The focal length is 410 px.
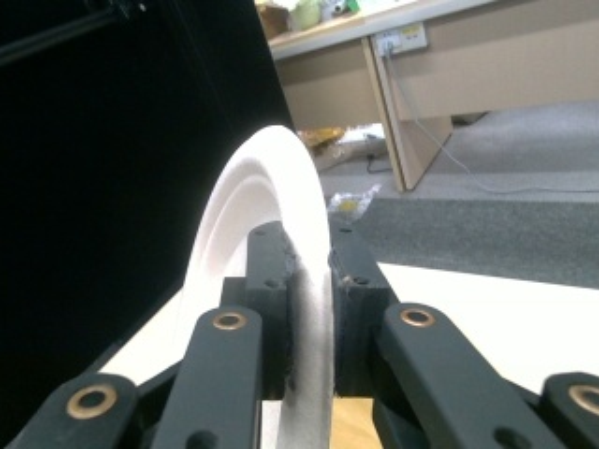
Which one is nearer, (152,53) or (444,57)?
(152,53)

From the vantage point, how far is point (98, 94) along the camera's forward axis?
1.147 m

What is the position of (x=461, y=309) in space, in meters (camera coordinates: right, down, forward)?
(0.155, 0.083, 0.409)

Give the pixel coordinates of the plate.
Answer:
[264, 197]

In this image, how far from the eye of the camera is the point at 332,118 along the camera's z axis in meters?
1.823

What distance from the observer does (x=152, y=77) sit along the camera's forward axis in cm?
127.6

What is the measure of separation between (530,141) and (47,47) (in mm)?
1871

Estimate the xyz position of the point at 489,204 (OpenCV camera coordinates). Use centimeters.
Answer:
(70.1, -7.3, 158.2)

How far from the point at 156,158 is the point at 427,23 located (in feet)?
3.304

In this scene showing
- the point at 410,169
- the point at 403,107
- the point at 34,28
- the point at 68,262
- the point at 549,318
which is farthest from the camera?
the point at 410,169

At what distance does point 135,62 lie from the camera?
1225 mm

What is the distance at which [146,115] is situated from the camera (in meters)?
1.277

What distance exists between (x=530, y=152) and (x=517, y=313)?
1638 millimetres

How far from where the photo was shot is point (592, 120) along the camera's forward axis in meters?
1.830

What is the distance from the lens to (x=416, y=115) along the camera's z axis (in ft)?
5.318

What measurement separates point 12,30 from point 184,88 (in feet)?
1.729

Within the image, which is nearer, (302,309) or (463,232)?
(302,309)

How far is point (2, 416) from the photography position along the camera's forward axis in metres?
1.036
